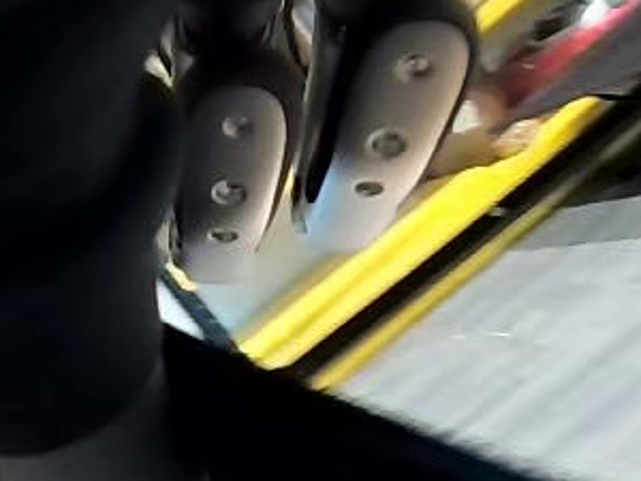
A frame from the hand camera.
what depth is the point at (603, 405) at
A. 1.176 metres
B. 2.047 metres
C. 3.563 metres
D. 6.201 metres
A.
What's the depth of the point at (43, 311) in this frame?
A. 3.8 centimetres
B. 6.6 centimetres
B.
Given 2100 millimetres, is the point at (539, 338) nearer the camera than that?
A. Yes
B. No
A.
